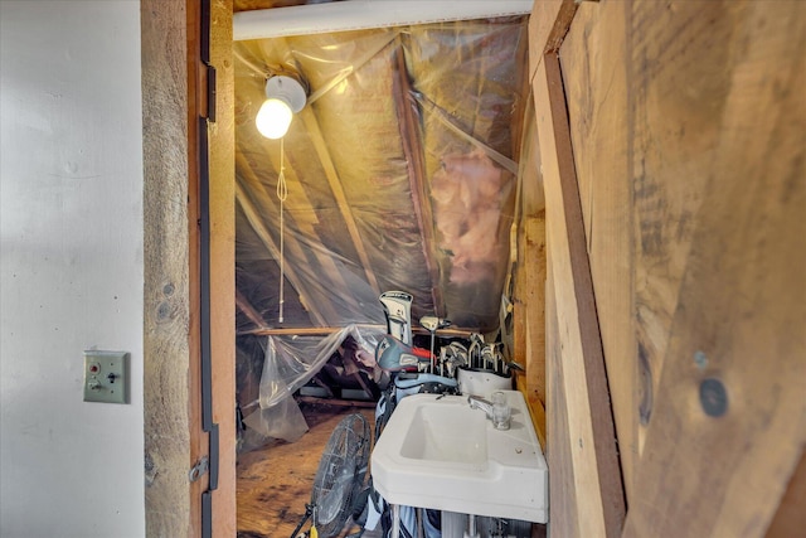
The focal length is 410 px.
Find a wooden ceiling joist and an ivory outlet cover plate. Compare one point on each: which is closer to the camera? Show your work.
Wooden ceiling joist: at (417, 173), depth ≈ 184.2 cm
Ivory outlet cover plate: at (106, 377), depth ≈ 85.8 cm
Depths: 85.8 < 184.2
Closer to the camera: ivory outlet cover plate
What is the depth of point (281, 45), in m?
1.459
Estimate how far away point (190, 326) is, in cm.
83.6
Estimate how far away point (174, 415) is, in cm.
83.3
